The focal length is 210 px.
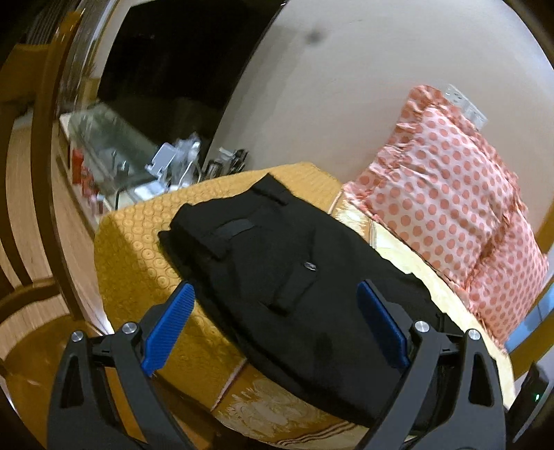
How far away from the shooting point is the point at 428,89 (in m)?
0.408

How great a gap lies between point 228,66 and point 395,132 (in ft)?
1.717

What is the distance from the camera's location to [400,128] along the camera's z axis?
48.9 cm

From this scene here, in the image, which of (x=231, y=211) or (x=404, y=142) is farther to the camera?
(x=404, y=142)

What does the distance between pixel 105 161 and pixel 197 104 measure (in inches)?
19.21

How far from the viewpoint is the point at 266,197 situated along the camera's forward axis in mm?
258

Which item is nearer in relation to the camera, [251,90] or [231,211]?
[231,211]

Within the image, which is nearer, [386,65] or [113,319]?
[113,319]

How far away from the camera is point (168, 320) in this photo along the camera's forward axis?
76 millimetres

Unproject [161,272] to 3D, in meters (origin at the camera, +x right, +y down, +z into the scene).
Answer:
(-0.084, 0.033, 0.135)

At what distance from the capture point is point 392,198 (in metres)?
0.467

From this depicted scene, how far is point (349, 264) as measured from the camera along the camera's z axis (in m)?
0.218

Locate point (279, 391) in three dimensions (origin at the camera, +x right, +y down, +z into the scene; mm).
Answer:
(2, 119, 120)

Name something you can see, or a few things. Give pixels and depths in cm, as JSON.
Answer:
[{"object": "yellow patterned bed cover", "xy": [135, 263], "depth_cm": 14.0}, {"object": "pink polka-dot pillow", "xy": [450, 193], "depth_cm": 41.0}, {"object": "cluttered side table", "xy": [139, 162], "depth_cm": 72.2}]

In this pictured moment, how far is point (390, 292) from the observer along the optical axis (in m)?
0.235

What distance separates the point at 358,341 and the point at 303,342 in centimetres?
5.1

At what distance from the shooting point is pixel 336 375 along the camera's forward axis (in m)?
0.108

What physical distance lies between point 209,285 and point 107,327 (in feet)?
0.925
